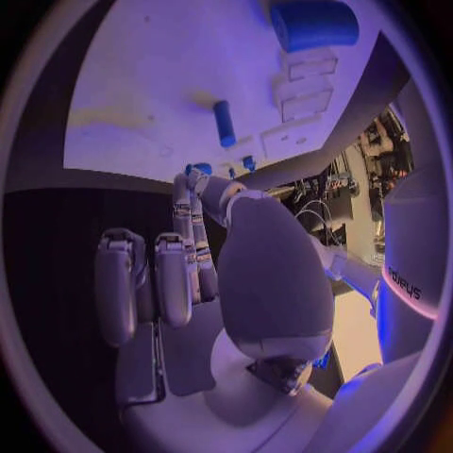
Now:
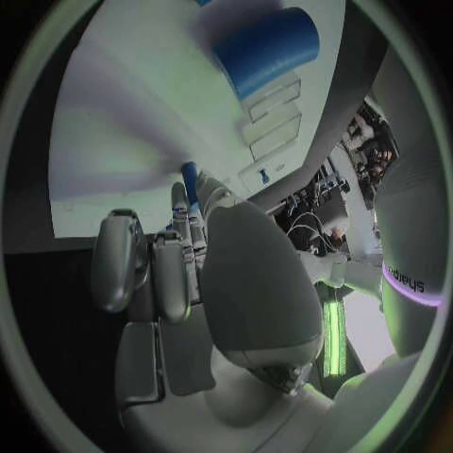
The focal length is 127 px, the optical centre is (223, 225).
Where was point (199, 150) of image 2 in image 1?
[235, 94]
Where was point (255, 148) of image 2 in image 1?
[286, 107]
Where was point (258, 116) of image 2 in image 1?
[296, 77]
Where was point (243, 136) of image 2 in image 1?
[274, 96]
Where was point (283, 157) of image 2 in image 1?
[306, 130]
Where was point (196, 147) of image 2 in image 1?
[233, 90]
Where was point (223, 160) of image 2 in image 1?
[252, 113]
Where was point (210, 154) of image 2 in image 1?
[243, 102]
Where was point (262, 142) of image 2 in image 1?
[294, 104]
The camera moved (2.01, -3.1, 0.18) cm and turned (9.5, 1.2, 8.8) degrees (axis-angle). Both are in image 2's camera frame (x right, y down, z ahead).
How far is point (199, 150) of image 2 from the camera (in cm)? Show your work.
Same point in image 1: (235, 94)
Lens distortion: too large to triangulate
Depth ≈ 13.0 cm
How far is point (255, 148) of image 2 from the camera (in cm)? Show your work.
Same point in image 1: (286, 107)
Lens distortion: too large to triangulate
Depth ≈ 13.4 cm
